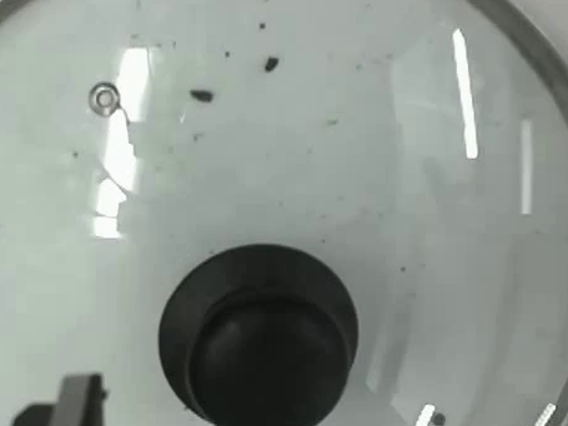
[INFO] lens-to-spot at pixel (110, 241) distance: 302mm
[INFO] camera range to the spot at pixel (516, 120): 312mm
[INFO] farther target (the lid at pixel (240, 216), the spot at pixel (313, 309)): The lid at pixel (240, 216)
